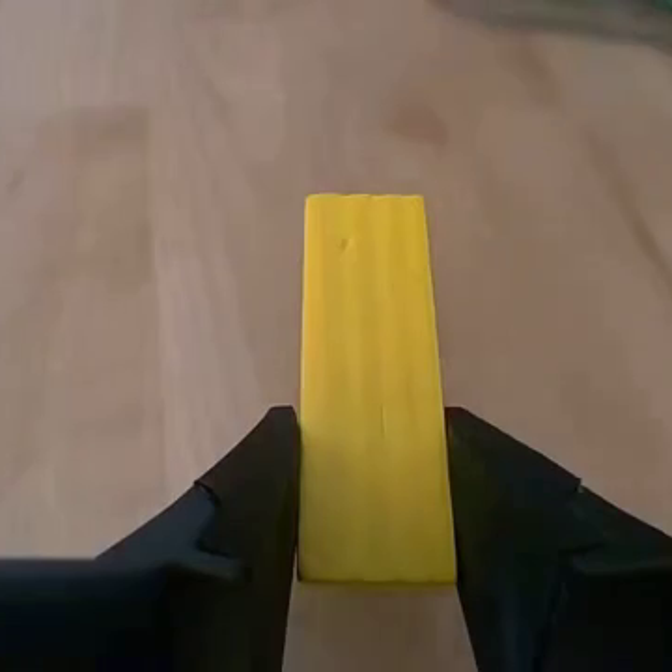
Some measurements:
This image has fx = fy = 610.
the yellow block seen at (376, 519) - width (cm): 2.3
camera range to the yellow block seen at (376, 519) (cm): 9.0
